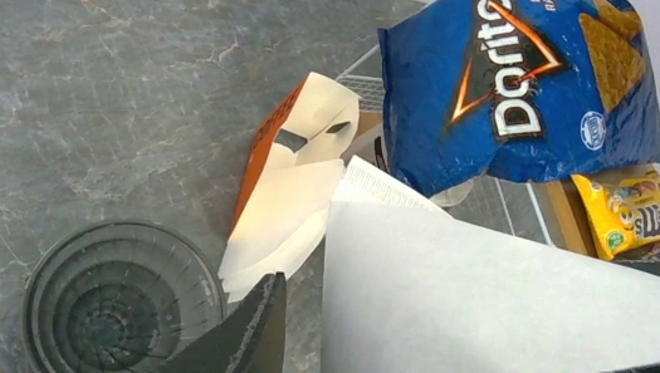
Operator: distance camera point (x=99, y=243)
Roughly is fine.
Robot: 0.30 meters
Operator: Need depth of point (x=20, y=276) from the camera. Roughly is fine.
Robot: 0.41 meters
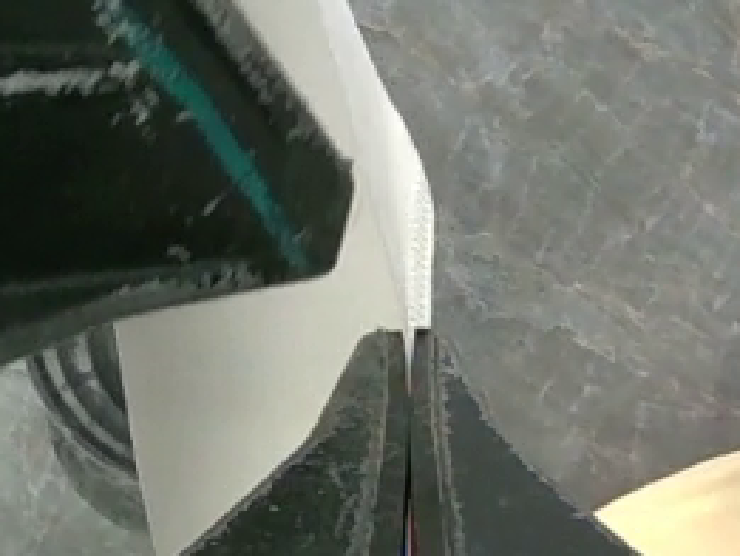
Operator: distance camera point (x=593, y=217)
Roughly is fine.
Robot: 0.55 meters
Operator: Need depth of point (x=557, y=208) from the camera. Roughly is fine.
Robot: 0.55 meters
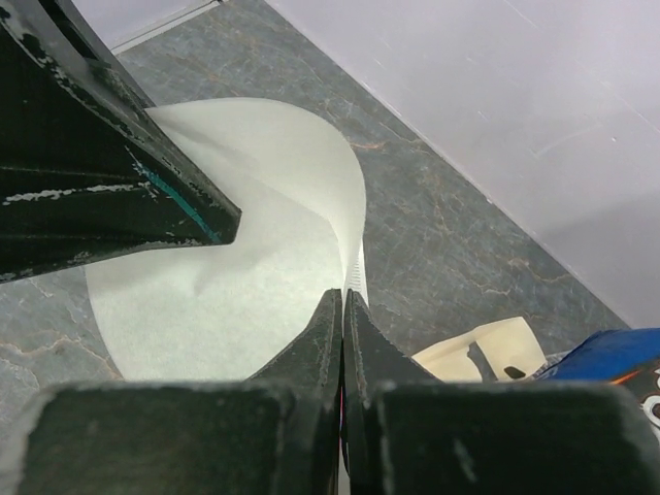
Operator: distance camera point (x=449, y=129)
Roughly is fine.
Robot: 0.65 meters
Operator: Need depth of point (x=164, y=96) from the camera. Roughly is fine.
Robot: 0.61 meters
